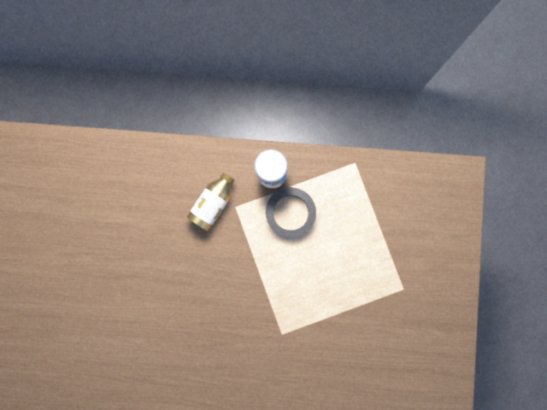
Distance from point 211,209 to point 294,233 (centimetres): 18.5
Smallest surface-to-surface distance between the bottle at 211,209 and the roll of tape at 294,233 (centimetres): 8.0
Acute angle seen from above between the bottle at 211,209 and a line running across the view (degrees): 57
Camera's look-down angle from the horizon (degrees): 86
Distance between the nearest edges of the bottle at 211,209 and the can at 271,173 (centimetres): 4.9
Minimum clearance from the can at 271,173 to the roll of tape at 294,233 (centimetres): 0.9
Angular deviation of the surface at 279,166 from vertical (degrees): 90
